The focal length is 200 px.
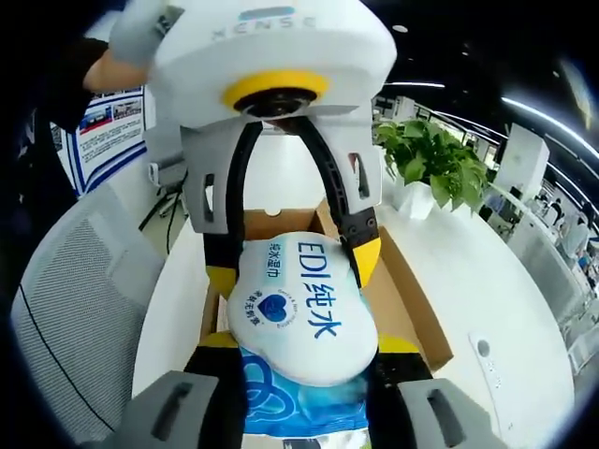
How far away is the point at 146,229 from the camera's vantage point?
58.31 inches

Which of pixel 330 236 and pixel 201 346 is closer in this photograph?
pixel 201 346

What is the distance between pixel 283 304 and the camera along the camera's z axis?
91 mm

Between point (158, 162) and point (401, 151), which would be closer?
point (401, 151)

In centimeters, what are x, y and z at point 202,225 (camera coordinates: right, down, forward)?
(-6.0, -0.9, 10.0)

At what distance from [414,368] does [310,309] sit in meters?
0.056

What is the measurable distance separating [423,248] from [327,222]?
0.962 feet

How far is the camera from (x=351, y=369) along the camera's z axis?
0.069 m

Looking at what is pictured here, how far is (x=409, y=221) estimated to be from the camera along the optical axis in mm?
542

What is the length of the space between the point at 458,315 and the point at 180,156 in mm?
2452

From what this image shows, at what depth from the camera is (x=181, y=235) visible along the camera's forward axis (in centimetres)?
38.6

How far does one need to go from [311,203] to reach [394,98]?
6630 millimetres

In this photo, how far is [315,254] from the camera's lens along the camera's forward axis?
0.403 feet

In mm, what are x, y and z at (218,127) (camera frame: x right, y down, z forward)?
(-42, -53, 74)

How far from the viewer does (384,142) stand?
0.500 m

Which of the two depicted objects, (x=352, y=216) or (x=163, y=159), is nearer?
(x=352, y=216)

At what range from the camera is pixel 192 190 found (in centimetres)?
9.1

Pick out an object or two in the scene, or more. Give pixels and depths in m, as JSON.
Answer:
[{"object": "open shoe box", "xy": [412, 299], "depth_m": 0.286}]
